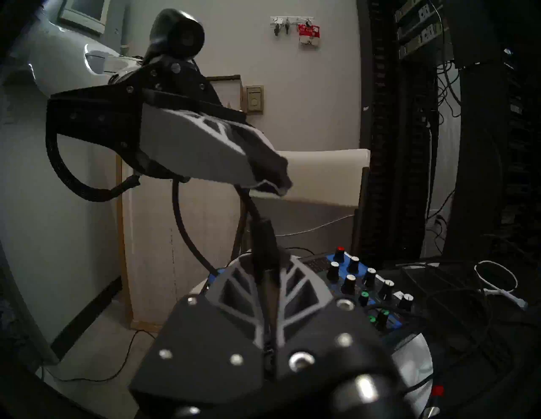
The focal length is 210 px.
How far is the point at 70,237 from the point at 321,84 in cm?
144.2

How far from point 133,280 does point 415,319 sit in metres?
1.190

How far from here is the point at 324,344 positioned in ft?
0.182

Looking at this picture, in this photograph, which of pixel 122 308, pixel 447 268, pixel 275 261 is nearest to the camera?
pixel 275 261

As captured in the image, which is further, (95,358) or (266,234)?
(95,358)

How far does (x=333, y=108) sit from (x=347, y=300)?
1094mm

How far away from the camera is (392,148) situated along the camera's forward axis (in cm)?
91.0

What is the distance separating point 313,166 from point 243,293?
0.750m

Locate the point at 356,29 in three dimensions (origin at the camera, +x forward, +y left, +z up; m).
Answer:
(0.881, -0.448, 0.885)

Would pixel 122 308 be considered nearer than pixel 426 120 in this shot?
No

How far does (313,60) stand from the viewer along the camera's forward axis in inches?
36.81

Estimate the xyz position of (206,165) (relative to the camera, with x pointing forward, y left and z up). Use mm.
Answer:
(102, 31, 20)

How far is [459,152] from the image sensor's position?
393 millimetres

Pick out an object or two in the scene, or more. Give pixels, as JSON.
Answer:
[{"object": "aux cable", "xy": [265, 242]}]

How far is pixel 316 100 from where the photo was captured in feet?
3.226

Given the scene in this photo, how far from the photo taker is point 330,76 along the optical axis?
0.951m

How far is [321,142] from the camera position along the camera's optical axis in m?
1.033

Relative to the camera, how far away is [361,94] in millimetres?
958
